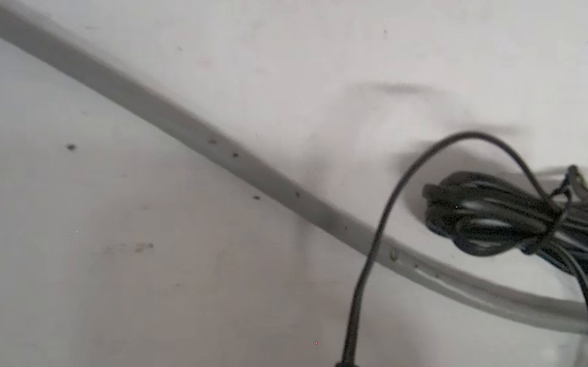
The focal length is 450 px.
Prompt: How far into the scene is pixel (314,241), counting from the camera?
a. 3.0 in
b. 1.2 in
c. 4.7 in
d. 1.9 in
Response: c

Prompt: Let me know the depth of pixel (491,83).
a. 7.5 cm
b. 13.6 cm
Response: b

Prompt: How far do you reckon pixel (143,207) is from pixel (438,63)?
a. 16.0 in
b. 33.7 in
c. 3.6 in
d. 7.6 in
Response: c

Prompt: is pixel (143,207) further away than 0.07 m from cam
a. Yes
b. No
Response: a

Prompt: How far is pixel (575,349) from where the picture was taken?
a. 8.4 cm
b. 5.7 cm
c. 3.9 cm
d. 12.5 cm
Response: d

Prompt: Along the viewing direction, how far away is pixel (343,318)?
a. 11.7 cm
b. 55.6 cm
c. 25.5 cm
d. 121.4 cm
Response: a

